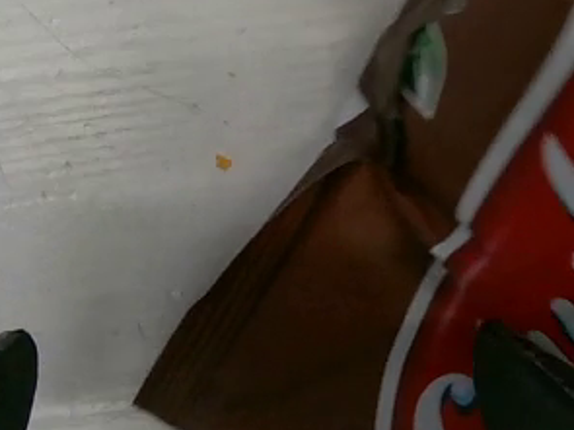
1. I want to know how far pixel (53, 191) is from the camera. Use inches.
6.8 inches
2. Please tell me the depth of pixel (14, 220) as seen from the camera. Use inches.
6.8 inches
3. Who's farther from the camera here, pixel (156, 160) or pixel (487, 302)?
pixel (156, 160)
